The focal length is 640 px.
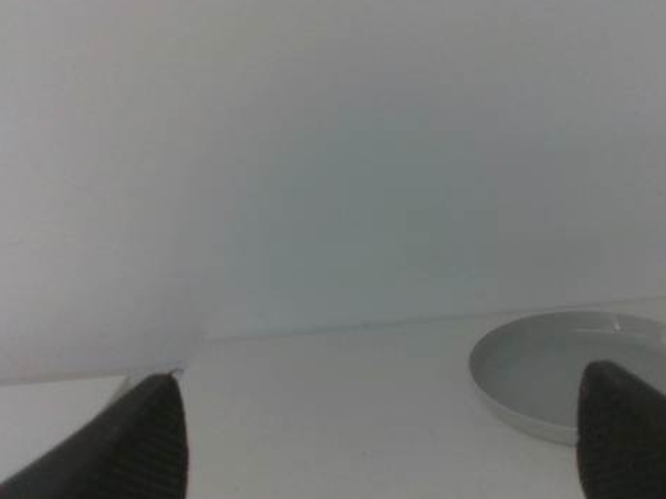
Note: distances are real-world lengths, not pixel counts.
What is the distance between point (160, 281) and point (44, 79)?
21.3 centimetres

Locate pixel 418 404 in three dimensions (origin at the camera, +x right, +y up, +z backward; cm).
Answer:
(6.8, -12.3, -51.0)

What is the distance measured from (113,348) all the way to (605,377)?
648mm

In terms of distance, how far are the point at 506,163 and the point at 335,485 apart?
0.334 meters

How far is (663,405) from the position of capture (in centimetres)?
9.5

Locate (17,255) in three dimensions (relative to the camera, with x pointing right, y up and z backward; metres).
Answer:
(-0.310, -0.006, -0.657)

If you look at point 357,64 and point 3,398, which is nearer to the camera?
point 357,64

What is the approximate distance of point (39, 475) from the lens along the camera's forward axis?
0.276 ft

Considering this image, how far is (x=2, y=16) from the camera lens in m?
0.580

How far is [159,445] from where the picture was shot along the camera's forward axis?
0.345ft

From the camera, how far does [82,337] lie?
0.684 m

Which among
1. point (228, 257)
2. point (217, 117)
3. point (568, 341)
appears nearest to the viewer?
point (568, 341)

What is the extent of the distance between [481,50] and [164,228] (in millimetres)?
341

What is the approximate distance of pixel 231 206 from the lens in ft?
2.060

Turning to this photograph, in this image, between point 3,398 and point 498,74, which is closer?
point 498,74

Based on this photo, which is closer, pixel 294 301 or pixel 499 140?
pixel 499 140

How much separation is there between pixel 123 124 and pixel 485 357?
388mm

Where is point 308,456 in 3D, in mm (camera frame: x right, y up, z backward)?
(-17, -149, -466)

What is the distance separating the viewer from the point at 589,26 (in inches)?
21.90

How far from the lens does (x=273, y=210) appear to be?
2.058 ft

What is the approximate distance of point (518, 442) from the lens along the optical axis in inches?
17.46

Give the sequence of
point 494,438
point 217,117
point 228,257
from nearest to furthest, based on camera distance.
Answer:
point 494,438
point 217,117
point 228,257

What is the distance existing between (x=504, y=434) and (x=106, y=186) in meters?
0.425
